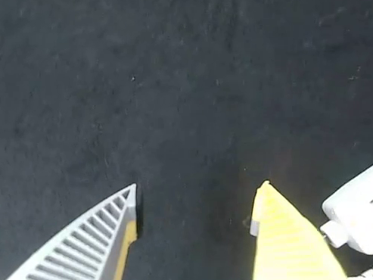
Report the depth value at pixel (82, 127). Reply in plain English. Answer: In camera coordinates, pixel (82, 127) has a depth of 18 cm.
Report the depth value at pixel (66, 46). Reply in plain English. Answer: In camera coordinates, pixel (66, 46) has a depth of 19 cm.
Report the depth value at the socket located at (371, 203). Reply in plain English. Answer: In camera coordinates, the socket located at (371, 203) has a depth of 16 cm.
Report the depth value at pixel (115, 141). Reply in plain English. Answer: In camera coordinates, pixel (115, 141) has a depth of 18 cm.
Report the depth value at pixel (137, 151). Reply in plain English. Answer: In camera coordinates, pixel (137, 151) has a depth of 18 cm.
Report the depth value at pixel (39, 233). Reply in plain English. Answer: In camera coordinates, pixel (39, 233) has a depth of 17 cm.
